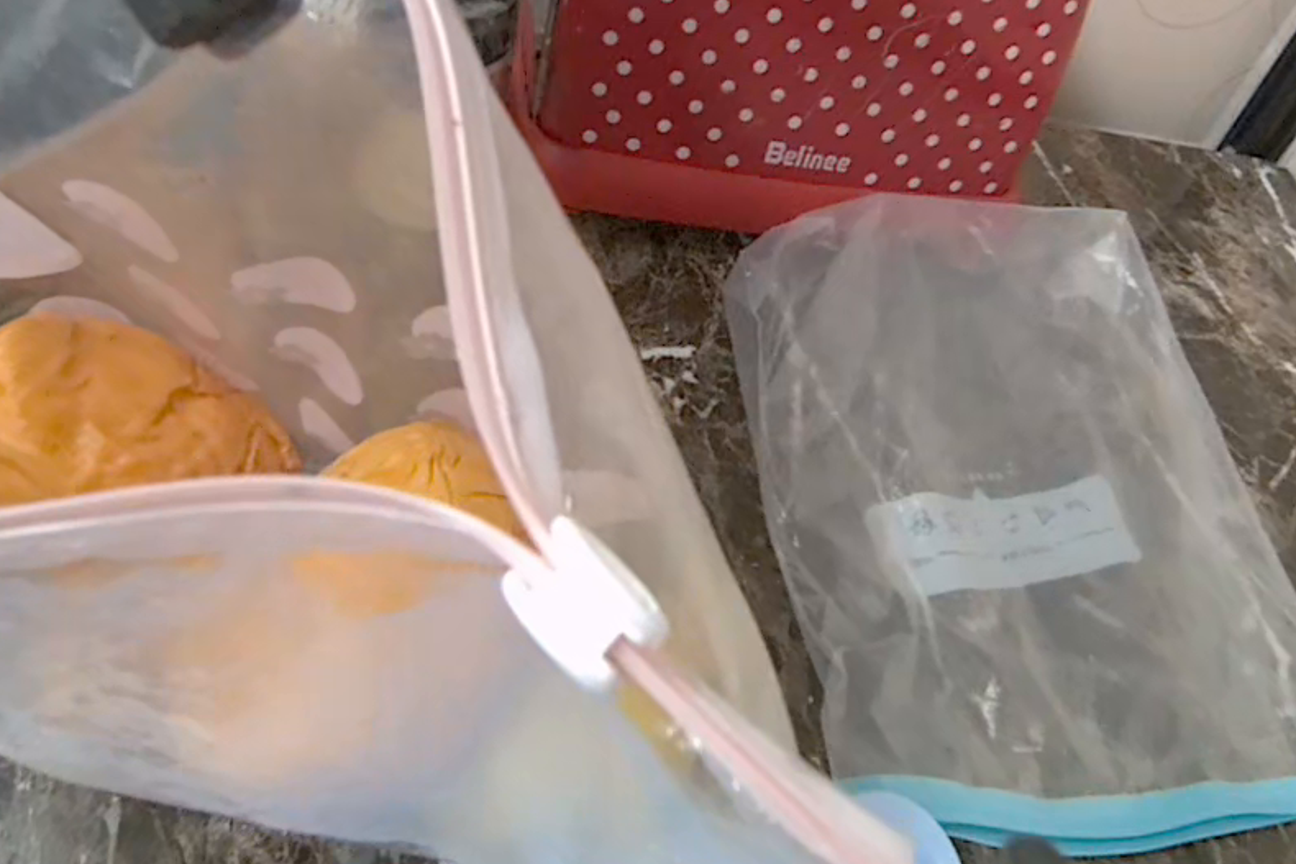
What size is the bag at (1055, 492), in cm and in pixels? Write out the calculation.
True size ≈ 26.4 cm
Edges: (981, 204), (1147, 847)
Size in pixels = √((1147 − 981)² + (847 − 204)²) = 664 px
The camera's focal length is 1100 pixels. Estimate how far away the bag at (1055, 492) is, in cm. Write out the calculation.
Depth = focal length × true size / size in pixels = 1100 × 26.4 / 664 = 43.7 cm
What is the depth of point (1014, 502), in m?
0.48
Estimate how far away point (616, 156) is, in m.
0.51
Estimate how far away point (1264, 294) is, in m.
0.65
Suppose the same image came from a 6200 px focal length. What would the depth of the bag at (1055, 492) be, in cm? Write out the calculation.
Depth = focal length × true size / size in pixels = 6200 × 26.4 / 664 = 246.5 cm
